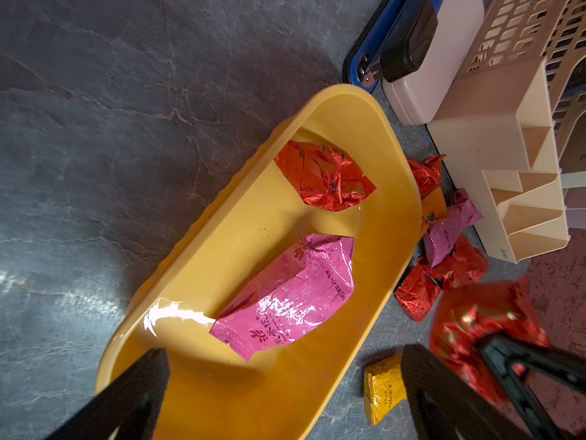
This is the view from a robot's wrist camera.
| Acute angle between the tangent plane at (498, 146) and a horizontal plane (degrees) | 87 |
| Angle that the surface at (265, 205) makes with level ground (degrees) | 1 |
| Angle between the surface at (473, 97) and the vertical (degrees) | 2 |
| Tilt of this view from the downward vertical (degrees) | 34 |
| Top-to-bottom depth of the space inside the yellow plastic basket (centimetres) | 6.4 |
